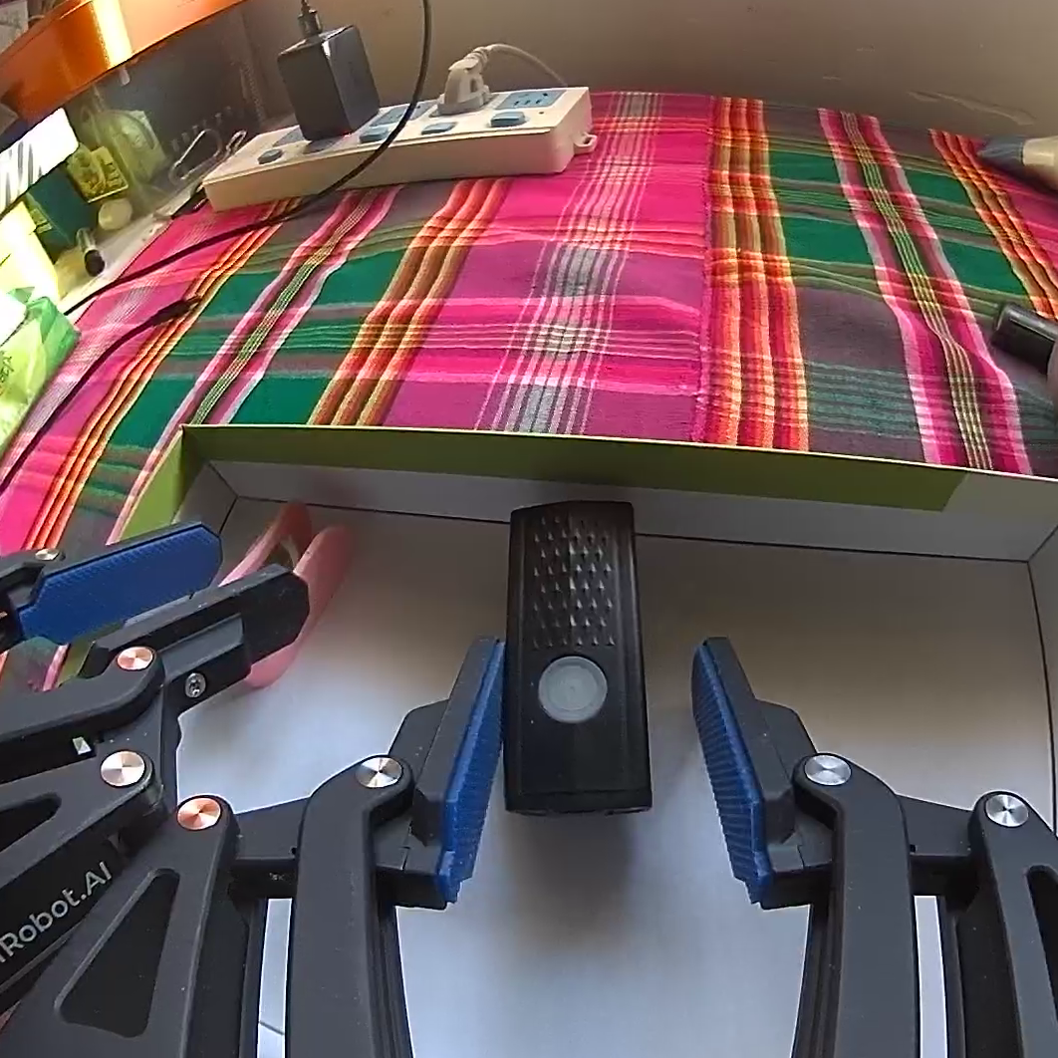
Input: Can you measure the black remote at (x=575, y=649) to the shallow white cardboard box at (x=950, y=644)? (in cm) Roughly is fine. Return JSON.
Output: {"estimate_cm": 9}
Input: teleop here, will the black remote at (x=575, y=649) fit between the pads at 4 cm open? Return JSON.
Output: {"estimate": true}
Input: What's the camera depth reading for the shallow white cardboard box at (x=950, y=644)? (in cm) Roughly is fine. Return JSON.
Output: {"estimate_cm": 13}
